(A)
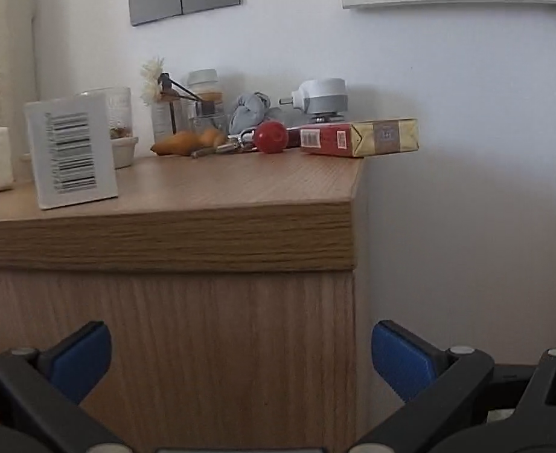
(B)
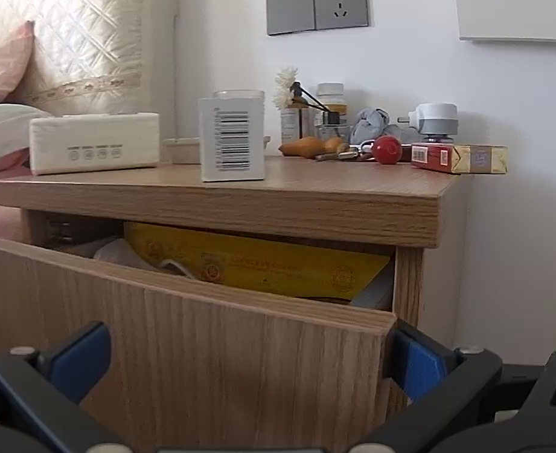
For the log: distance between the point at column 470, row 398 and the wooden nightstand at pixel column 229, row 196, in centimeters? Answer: 19.6 cm.
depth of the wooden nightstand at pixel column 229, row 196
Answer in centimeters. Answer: 25.0 cm.
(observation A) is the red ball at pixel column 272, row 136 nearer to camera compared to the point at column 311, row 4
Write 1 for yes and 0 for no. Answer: 1
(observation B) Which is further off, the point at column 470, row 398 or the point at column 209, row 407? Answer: The point at column 209, row 407.
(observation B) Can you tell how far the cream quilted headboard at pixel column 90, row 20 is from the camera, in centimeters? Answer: 69.3 cm.
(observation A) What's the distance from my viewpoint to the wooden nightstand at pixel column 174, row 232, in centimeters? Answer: 16.4 cm.
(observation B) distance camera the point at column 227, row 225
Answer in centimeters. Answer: 25.5 cm.
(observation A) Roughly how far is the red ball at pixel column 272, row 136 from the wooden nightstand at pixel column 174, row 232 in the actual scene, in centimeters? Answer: 23.9 cm.
